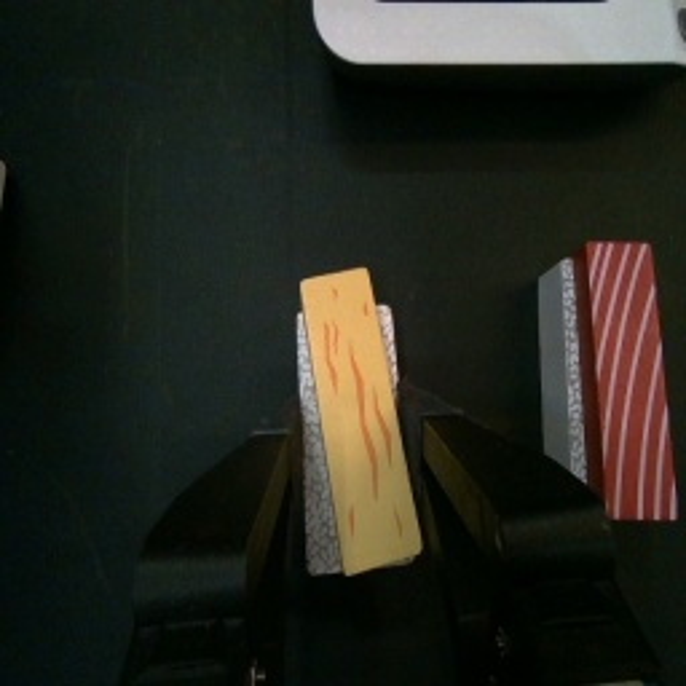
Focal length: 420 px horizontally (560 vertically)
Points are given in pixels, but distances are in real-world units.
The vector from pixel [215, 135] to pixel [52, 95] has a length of 2.7 inches.
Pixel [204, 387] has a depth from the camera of 6.3 inches.
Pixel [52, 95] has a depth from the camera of 6.7 inches.
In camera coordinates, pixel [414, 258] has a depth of 6.6 inches.
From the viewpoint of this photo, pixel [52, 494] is 6.1 inches away.
